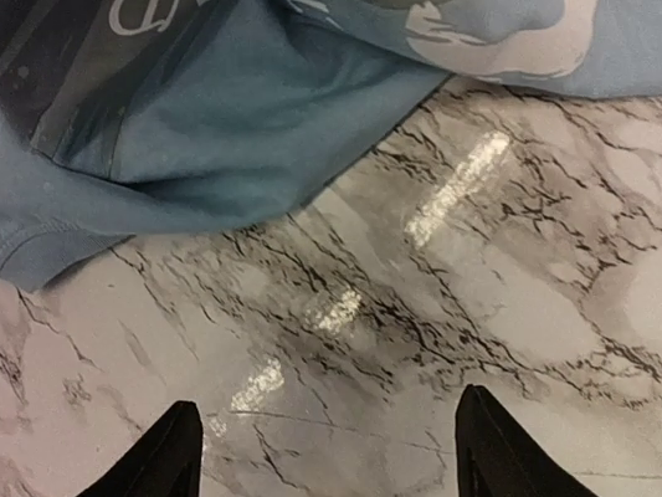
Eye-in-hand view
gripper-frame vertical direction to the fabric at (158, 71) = up
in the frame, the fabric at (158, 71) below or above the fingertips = above
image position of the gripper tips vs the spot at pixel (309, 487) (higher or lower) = higher
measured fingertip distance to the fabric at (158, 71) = 10.2 cm
